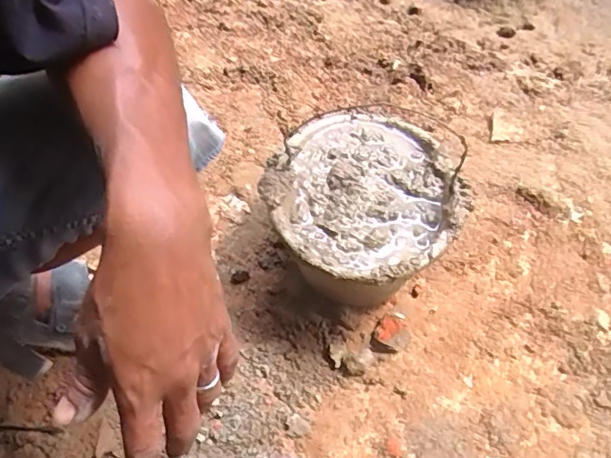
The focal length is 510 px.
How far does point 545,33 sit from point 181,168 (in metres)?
1.11

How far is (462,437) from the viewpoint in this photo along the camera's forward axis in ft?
1.87

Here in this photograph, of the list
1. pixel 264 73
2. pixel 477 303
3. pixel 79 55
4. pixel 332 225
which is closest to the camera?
pixel 79 55

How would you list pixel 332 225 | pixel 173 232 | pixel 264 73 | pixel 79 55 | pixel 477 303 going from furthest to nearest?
pixel 264 73, pixel 477 303, pixel 332 225, pixel 79 55, pixel 173 232

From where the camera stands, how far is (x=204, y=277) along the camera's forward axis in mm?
275

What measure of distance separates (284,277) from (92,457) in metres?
0.30

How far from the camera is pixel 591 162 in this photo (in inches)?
31.35

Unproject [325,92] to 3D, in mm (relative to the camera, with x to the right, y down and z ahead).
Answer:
(36, -239, 884)

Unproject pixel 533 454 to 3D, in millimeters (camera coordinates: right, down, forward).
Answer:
(254, 252, 566)

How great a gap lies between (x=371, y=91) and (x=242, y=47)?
0.25m

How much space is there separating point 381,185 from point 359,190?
28 millimetres

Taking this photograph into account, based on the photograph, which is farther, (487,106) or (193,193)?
(487,106)

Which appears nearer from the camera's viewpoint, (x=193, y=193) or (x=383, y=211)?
(x=193, y=193)

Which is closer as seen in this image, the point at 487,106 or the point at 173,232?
the point at 173,232

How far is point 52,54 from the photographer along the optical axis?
282mm

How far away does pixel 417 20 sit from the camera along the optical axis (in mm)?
1100

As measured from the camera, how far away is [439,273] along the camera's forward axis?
0.69 m

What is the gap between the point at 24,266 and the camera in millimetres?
402

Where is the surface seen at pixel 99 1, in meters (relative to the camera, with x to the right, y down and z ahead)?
(-0.120, -0.133, 0.296)

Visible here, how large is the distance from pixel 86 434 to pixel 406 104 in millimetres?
655

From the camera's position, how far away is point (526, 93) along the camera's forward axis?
920 mm

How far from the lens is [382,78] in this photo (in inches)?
35.17

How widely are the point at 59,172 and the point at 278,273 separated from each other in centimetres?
36.1
